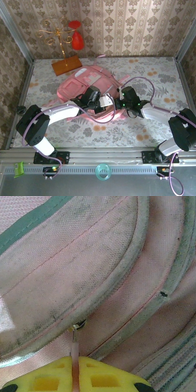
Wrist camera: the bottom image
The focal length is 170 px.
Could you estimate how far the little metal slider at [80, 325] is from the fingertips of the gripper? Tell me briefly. The little metal slider at [80, 325] sits 0.9 inches from the gripper's fingertips.
